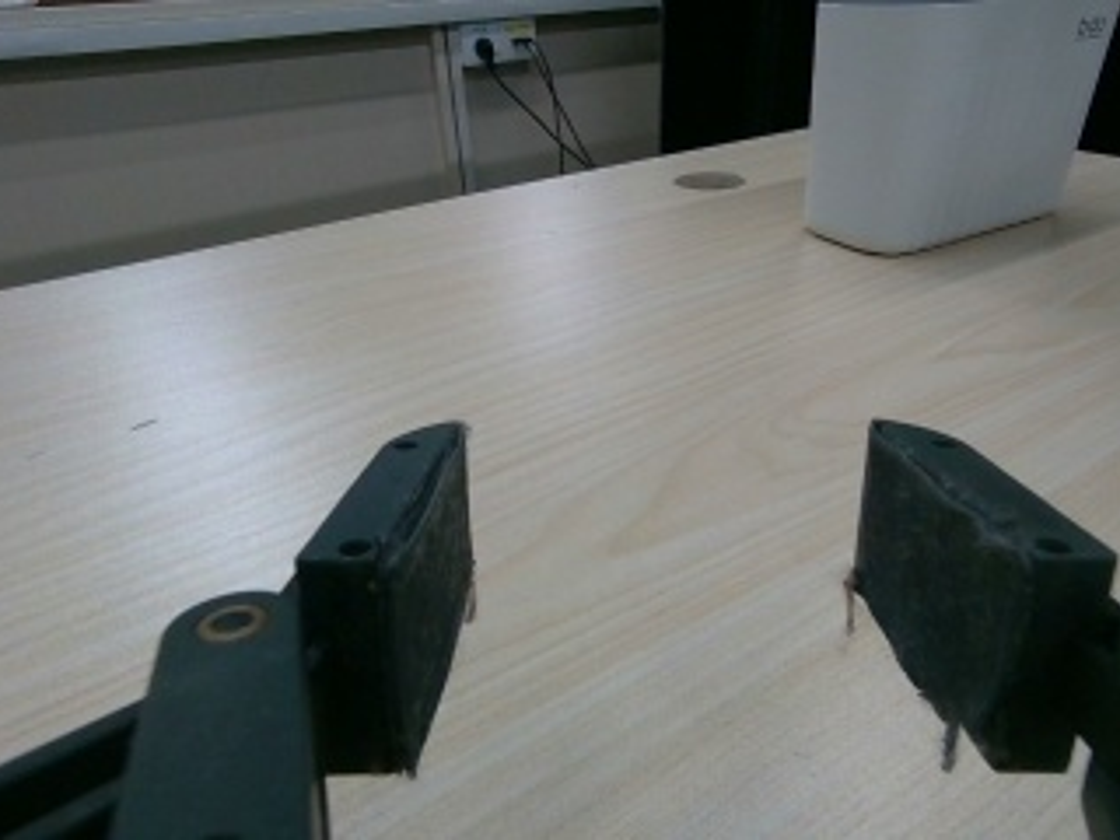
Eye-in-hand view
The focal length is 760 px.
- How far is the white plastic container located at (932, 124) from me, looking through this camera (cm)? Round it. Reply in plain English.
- Looks like 34 centimetres.
